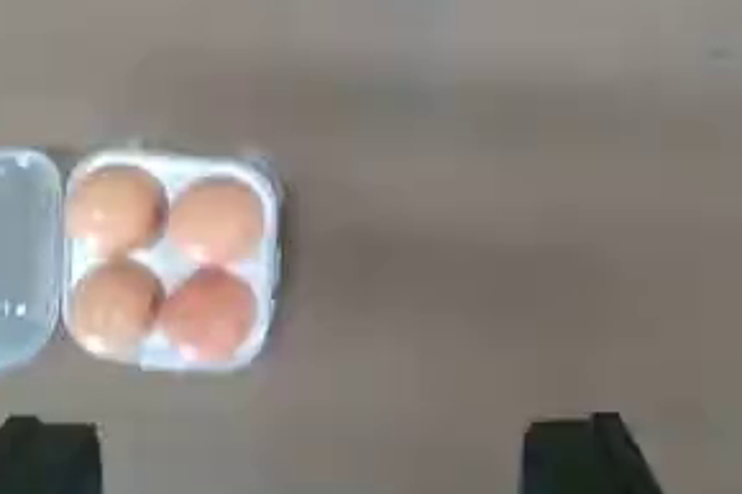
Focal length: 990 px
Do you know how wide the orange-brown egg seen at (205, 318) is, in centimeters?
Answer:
Roughly 4.2 centimeters
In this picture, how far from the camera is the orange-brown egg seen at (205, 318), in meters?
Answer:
Roughly 0.457 meters
